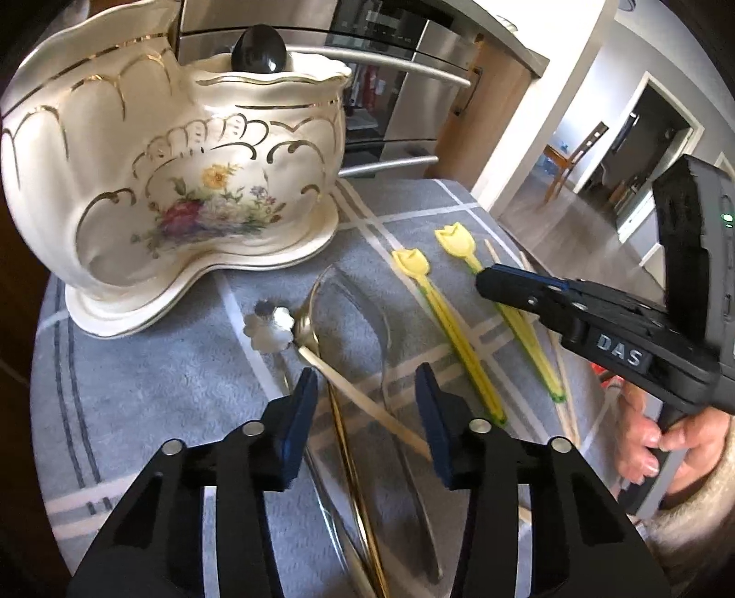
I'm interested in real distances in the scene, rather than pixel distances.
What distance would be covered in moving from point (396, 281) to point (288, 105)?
0.13 metres

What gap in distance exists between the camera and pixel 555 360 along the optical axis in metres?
0.19

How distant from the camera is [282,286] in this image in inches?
6.54

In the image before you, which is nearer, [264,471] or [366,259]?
[264,471]

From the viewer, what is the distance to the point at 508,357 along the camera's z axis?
0.18 m

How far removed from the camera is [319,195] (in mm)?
130

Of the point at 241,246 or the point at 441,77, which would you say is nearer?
the point at 241,246

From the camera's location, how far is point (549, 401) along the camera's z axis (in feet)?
0.56

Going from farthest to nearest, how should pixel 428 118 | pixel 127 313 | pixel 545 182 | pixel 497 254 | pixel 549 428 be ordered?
pixel 545 182
pixel 428 118
pixel 497 254
pixel 549 428
pixel 127 313

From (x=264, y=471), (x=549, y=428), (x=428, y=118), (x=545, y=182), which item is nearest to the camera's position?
(x=264, y=471)

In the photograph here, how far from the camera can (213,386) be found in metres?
0.12

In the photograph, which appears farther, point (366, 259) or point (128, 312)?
point (366, 259)

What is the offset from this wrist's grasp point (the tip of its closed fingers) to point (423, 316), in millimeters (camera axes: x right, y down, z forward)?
(37, -27, 52)

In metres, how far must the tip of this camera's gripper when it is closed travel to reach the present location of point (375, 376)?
0.02

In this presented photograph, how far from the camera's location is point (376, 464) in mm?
123

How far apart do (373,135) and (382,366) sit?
1.637ft

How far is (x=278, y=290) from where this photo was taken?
16.4 cm

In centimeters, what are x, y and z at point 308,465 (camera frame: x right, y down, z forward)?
(-2.8, 7.5, 11.4)

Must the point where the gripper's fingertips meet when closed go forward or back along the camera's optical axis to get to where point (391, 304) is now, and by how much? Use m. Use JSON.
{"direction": "forward", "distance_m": 0.050}

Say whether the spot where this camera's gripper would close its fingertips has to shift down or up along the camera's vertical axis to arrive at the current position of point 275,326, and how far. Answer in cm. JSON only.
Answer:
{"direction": "up", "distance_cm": 2.3}

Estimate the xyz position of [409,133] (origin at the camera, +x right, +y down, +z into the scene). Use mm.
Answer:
(92, -380, 544)

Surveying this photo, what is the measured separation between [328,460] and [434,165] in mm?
792

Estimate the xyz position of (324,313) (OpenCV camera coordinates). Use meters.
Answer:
(-0.025, 0.005, 0.164)

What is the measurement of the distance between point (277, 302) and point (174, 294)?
0.06m

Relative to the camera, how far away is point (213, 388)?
12.2 centimetres

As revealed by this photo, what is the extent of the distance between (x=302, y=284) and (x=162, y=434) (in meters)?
0.12

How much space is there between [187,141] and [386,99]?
0.49 m
